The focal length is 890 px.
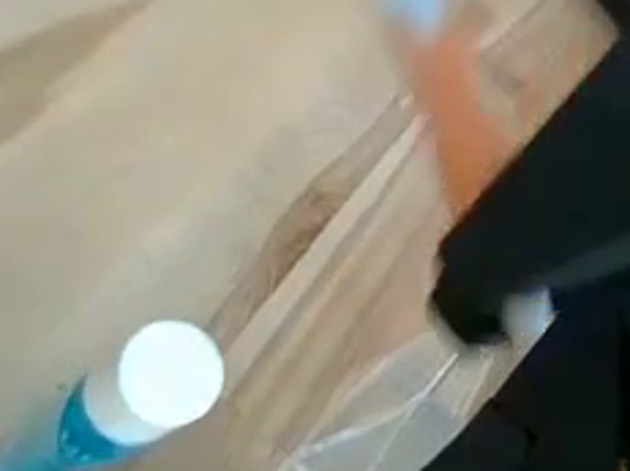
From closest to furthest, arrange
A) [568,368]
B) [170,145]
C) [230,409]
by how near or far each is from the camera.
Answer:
[568,368]
[230,409]
[170,145]

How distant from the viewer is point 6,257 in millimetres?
287

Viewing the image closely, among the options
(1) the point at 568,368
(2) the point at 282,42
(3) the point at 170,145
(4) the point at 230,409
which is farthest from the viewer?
(2) the point at 282,42

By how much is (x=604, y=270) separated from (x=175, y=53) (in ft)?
0.845

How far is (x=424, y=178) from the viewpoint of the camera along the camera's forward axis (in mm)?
378

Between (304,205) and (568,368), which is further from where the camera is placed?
(304,205)

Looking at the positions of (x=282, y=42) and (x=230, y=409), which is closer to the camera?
(x=230, y=409)

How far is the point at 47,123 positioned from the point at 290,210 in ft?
0.280

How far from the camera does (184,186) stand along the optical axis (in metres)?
0.323

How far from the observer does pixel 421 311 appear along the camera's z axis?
35.1 centimetres

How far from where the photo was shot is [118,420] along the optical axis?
201 millimetres

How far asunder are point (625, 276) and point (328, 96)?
0.266 metres

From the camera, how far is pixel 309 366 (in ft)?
1.053

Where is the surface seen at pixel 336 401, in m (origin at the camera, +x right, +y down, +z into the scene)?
(0.009, 0.058, 0.320)

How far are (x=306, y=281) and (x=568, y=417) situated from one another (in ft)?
0.867

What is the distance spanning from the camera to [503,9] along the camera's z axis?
1.461 feet

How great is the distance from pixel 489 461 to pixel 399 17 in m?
0.362

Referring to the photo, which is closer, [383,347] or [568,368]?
[568,368]

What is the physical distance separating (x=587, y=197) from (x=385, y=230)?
0.816 feet

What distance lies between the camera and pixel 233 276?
12.57 inches

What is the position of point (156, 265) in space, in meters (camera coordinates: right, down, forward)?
(-0.048, 0.009, 0.309)

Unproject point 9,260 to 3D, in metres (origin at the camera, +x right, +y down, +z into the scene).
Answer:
(-0.085, 0.006, 0.288)

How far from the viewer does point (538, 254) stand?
0.108 meters
